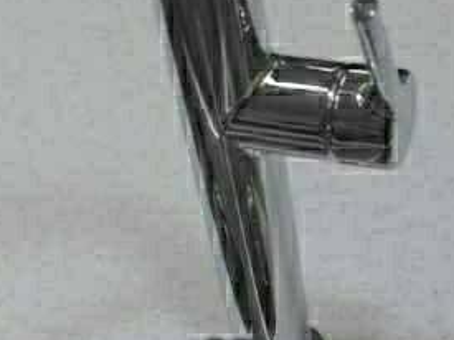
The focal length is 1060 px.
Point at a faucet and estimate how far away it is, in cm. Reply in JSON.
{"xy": [256, 106], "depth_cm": 37.5}
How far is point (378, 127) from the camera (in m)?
0.365
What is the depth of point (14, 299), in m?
0.577
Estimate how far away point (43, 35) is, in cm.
71.0
